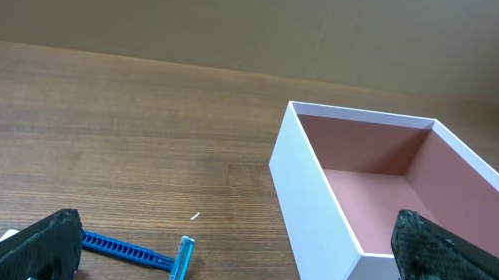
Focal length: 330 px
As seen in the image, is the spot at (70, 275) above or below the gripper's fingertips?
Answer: Below
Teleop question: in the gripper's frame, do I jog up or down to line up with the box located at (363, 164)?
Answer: Down
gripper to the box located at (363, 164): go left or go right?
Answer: Right
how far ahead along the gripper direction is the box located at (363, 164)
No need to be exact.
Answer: Approx. 27cm
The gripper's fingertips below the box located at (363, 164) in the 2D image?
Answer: Yes
